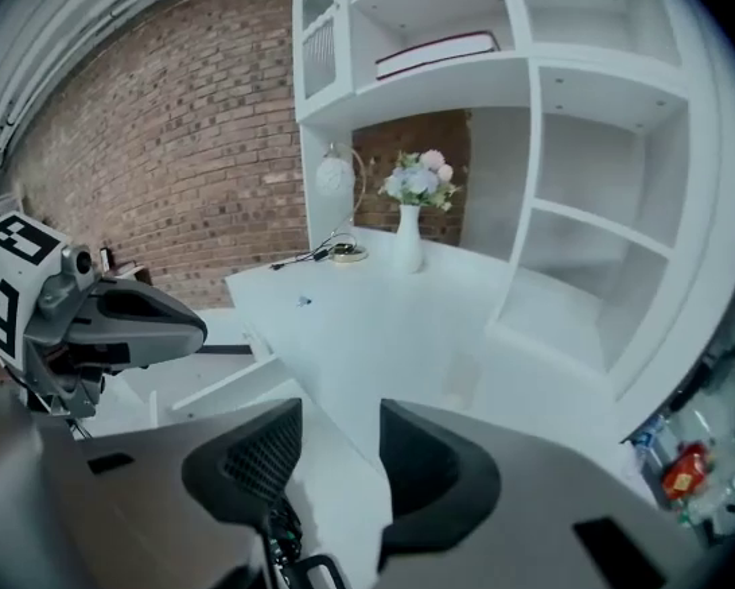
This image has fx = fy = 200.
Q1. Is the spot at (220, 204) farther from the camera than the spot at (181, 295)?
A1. No.

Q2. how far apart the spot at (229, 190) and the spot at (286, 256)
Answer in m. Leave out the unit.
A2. 0.46

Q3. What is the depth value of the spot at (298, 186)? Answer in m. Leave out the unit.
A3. 0.90

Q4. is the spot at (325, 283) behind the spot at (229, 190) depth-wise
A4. No.

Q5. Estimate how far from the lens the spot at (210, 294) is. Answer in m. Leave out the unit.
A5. 1.10

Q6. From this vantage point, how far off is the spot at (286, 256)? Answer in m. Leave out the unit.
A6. 1.06

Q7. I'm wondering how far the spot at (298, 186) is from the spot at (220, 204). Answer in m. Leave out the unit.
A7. 0.44

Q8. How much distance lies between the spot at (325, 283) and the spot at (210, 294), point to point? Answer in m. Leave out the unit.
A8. 1.04

